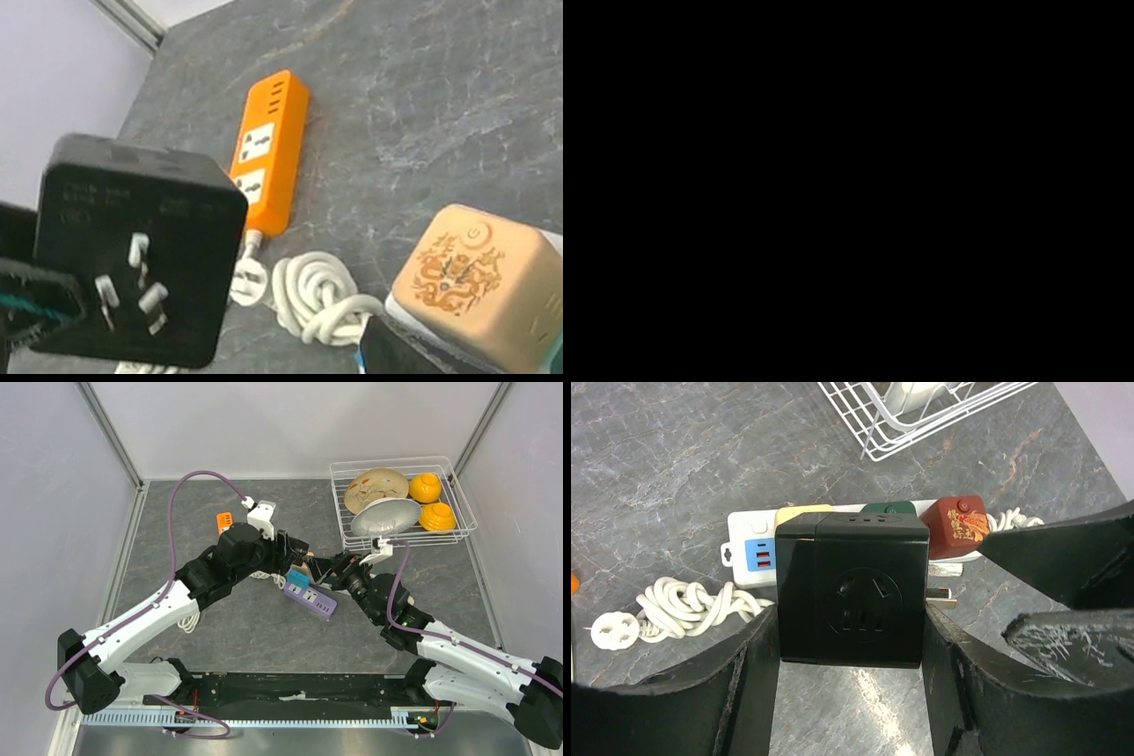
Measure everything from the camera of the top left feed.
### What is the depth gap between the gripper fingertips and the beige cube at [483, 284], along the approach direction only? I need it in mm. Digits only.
83

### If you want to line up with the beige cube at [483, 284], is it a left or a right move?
right

